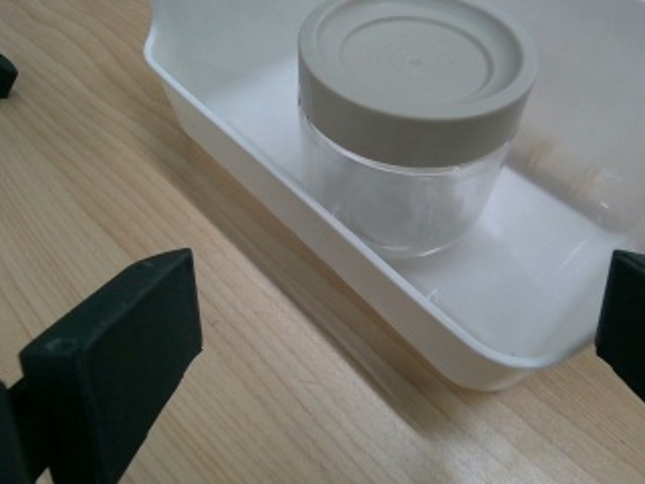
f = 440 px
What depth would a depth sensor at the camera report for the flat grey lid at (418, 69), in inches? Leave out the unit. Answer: 5.6
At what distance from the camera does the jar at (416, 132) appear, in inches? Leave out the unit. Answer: 4.8
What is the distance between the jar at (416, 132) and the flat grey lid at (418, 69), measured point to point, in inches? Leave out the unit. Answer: 1.3
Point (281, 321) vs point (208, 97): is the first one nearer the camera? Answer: yes
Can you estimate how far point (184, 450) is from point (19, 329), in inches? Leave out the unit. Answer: 3.5
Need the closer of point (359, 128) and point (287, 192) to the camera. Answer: point (359, 128)
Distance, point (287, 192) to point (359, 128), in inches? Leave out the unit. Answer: 1.8
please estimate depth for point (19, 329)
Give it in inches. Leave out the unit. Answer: 7.3
